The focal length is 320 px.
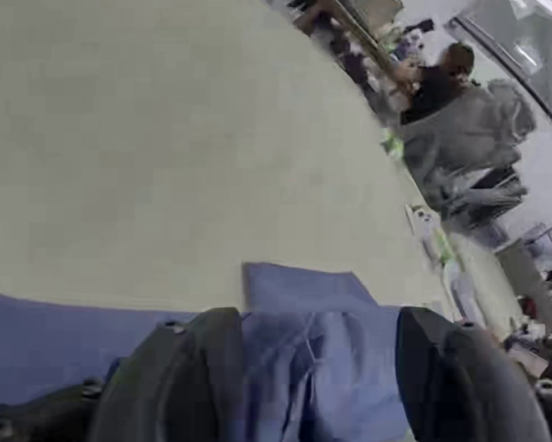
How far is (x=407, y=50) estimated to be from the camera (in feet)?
5.683

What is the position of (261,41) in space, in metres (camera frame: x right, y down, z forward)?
(-0.039, -0.386, 0.619)

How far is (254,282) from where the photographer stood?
0.854 feet

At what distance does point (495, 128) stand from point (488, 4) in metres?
6.749

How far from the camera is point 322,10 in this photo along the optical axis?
1.240 m

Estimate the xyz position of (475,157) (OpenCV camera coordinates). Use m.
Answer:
(0.903, -0.265, 1.235)

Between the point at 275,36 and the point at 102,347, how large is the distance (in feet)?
2.564

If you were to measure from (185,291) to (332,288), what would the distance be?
0.170 meters

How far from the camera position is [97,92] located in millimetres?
226

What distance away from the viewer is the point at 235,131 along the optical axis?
0.357 metres

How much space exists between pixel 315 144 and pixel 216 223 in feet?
0.997

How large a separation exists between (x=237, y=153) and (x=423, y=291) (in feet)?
1.371

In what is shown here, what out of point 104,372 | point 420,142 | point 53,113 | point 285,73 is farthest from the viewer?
point 420,142

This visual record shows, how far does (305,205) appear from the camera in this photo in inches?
15.20

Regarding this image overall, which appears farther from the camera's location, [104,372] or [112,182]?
[112,182]

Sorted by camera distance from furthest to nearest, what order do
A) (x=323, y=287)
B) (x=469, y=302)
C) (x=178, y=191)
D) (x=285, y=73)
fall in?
(x=469, y=302)
(x=285, y=73)
(x=323, y=287)
(x=178, y=191)

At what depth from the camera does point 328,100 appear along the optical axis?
73.9cm

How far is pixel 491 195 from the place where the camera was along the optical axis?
205.4cm

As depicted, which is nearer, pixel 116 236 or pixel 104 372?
pixel 104 372

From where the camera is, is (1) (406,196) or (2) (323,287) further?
(1) (406,196)

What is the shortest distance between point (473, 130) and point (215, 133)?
1.263 metres

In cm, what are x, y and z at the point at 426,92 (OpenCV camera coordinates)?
(80.0, -67.3, 147.4)

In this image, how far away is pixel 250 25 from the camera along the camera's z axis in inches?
24.54
